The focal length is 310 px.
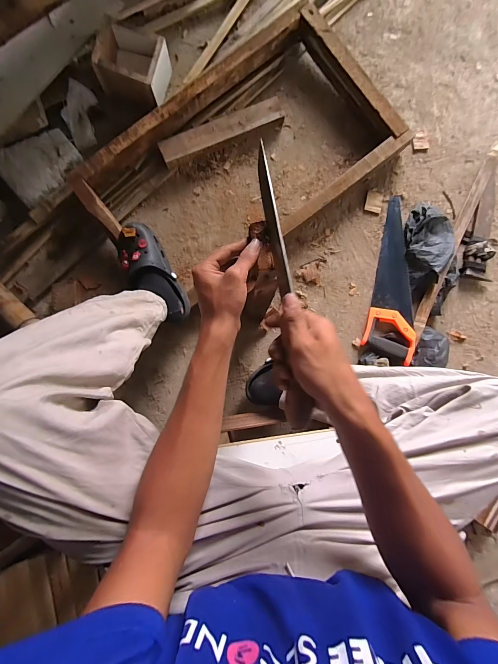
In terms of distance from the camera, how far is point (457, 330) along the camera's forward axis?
79.0 centimetres

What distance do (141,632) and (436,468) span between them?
0.42 m

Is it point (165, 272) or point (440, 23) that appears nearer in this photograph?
point (165, 272)

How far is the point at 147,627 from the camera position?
24.2 cm

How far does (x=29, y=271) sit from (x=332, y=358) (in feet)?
2.95

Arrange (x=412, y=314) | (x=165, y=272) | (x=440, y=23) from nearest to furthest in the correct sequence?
(x=165, y=272), (x=412, y=314), (x=440, y=23)

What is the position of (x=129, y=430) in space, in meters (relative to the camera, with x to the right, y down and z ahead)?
(-0.153, 0.127, 0.391)

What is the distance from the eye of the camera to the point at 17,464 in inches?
11.42

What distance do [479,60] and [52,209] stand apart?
123.0 cm

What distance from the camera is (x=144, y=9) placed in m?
0.89

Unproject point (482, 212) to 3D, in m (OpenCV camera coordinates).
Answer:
(0.599, -0.307, 0.798)

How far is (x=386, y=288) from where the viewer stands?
0.79m

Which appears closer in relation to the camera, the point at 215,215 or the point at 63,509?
the point at 63,509

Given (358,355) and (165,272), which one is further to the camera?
(358,355)

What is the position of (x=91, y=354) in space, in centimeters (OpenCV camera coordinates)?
(-22.5, 3.2, 43.7)

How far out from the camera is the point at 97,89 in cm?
88.6

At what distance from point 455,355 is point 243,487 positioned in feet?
2.16

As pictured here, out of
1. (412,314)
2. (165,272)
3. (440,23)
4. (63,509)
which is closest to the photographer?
(63,509)

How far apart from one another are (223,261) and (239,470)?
30.0 cm

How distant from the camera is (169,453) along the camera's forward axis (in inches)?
13.41

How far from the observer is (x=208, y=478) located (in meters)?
0.36

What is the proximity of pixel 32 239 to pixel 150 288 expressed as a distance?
44.3cm

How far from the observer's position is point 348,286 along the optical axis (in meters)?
0.81
